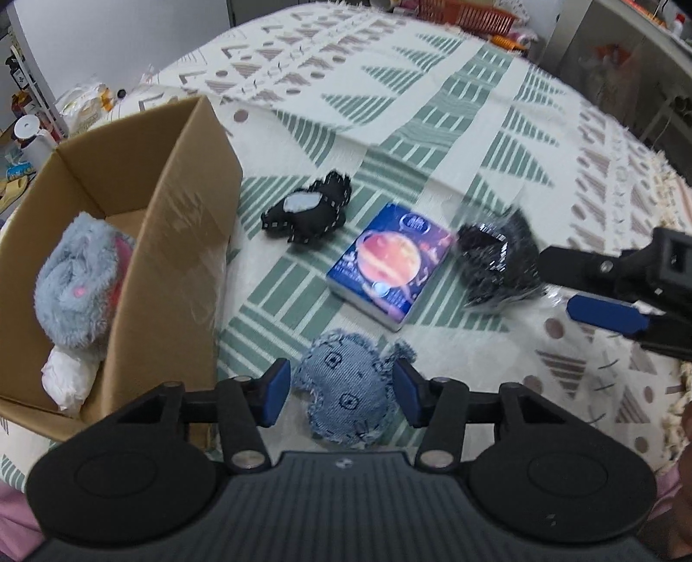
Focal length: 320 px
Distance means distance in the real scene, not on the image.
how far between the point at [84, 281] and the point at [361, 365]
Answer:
~16.0 centimeters.
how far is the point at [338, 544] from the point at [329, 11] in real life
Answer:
~65.8 centimeters.
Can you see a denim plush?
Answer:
Yes.
